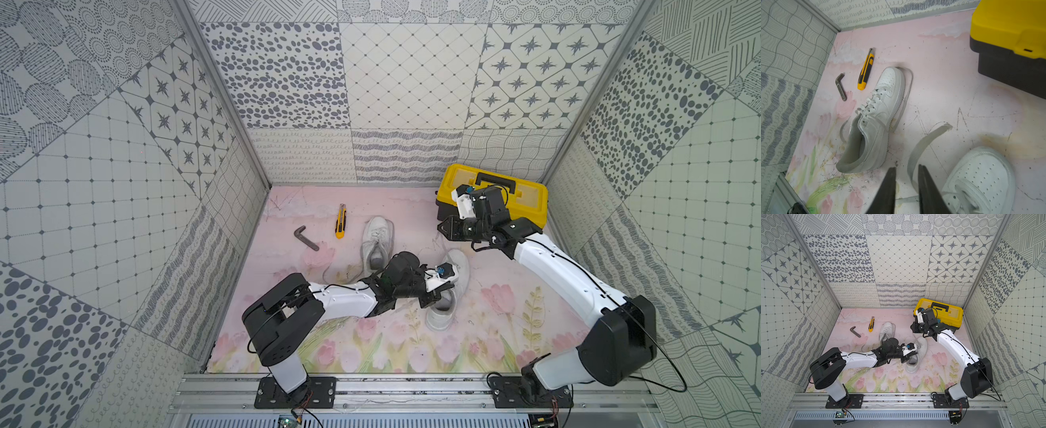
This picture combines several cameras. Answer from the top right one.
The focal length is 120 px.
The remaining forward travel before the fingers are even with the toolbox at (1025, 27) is 8.6 cm.
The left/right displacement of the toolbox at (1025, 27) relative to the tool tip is 12.6 cm right.
